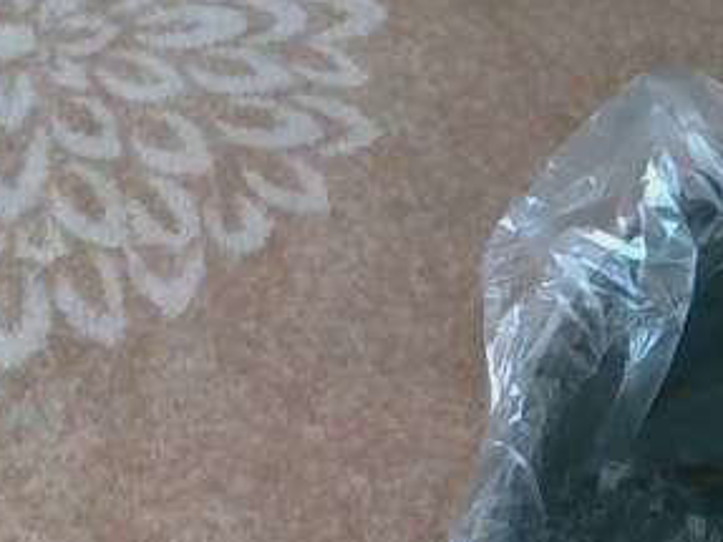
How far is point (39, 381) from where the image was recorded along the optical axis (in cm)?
50.3

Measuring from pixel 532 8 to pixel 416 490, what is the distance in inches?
13.58

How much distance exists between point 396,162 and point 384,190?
22 mm

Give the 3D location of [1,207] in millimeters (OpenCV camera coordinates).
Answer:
(-196, -33, 559)

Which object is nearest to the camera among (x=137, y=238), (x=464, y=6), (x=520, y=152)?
(x=137, y=238)

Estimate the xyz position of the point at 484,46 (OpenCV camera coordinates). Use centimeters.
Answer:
(7.9, -14.1, 64.5)

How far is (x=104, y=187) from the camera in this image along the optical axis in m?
0.570

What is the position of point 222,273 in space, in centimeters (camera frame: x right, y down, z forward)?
(-7.4, 0.2, 54.4)

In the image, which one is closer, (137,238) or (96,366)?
(96,366)

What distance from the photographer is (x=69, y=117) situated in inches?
23.47

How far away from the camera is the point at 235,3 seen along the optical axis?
65.1cm

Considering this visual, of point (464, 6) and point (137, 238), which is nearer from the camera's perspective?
point (137, 238)

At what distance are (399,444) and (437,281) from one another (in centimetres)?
10.0

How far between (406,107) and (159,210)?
16.2 centimetres

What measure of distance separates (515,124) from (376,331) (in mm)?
169

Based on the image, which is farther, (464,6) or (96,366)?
(464,6)

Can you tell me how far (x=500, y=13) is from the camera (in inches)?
26.03

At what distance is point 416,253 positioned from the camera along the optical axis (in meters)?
0.557

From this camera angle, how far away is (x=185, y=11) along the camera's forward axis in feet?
2.120

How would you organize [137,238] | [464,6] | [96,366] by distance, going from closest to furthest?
[96,366], [137,238], [464,6]

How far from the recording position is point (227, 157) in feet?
1.921

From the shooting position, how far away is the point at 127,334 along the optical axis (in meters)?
0.521

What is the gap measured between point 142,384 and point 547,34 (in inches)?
13.62
